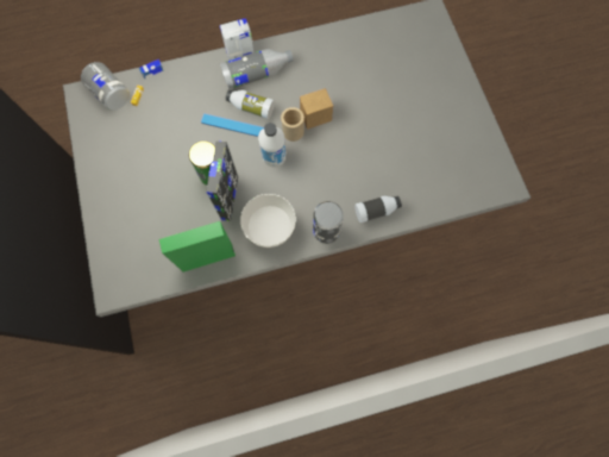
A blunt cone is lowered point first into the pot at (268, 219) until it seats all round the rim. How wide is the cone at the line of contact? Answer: 4.9 in
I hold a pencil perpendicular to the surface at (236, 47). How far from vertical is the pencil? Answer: 90 degrees
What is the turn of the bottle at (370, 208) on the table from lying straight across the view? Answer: 17 degrees
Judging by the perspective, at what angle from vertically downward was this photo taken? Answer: 18 degrees
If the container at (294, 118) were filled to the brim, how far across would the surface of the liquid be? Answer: 1.8 in
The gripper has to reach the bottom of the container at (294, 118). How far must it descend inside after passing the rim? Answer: 2.8 in
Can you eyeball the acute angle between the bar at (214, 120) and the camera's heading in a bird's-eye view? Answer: 74 degrees
